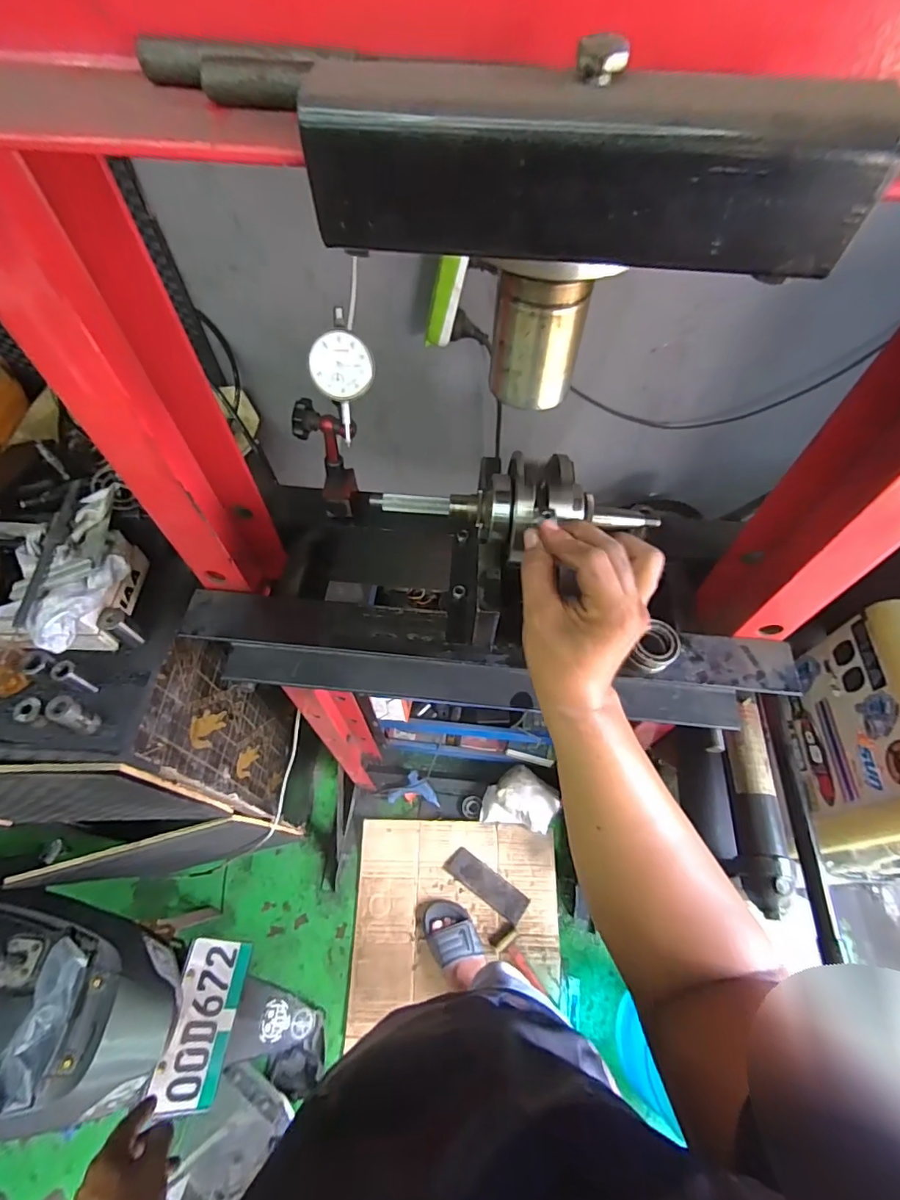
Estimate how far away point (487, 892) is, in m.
1.306
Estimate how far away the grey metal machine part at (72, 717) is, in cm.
57.6
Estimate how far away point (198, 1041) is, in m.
0.872
